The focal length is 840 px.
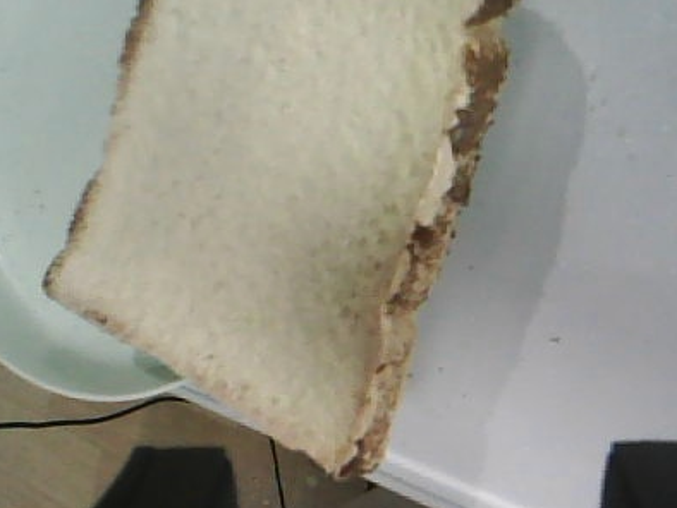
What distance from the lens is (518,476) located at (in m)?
0.216

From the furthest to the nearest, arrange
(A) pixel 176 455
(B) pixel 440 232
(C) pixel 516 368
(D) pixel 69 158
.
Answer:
(D) pixel 69 158, (C) pixel 516 368, (B) pixel 440 232, (A) pixel 176 455

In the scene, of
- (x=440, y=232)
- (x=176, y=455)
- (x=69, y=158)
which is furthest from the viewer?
(x=69, y=158)

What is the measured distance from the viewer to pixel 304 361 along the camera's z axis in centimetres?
20.1

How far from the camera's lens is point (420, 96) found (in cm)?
19.0

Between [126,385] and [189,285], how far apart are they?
59 mm

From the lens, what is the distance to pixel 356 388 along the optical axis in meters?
0.193

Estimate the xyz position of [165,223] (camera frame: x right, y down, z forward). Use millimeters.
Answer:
(-46, -8, 230)

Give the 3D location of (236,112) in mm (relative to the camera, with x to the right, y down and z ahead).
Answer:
(-26, -36, 217)

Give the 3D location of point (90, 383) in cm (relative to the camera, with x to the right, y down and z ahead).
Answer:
(-7.8, 4.1, 27.3)

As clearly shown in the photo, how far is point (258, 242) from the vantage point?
0.693ft

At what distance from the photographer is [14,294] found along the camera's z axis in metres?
0.308

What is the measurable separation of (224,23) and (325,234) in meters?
0.063

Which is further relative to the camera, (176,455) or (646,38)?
(646,38)

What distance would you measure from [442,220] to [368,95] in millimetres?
34

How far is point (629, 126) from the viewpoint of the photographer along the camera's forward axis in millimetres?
205

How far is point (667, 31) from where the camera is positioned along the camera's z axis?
0.201 metres

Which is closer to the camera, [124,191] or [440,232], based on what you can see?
[440,232]

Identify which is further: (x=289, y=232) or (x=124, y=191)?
(x=124, y=191)

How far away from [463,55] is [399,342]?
0.066 metres

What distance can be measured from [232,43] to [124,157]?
4.7 centimetres

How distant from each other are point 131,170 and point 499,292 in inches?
4.15

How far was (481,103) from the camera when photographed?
0.611 ft
